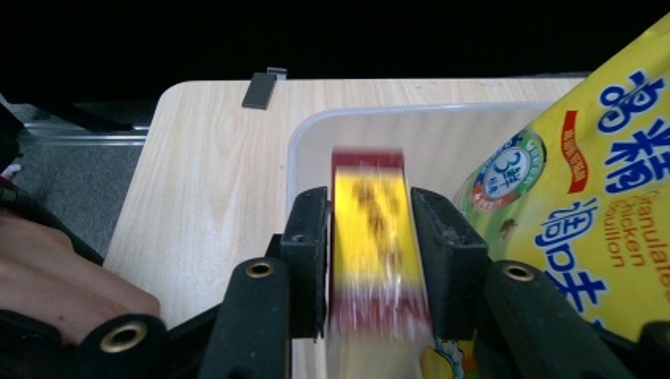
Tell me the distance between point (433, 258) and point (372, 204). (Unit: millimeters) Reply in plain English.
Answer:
It comes to 23mm.
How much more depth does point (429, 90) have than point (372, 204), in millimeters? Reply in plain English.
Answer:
232mm behind.
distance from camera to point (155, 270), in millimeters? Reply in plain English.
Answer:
Roughly 214mm from the viewpoint.
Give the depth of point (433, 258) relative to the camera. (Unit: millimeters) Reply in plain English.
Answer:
Its depth is about 77mm.
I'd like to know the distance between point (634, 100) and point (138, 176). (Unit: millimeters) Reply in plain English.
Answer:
Best guess: 281mm.
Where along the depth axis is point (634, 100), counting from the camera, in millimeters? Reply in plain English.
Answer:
Close to 108mm.
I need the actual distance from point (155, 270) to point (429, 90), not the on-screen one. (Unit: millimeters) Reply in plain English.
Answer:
Approximately 272mm.
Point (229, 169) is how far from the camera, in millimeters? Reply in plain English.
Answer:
That's 261mm.
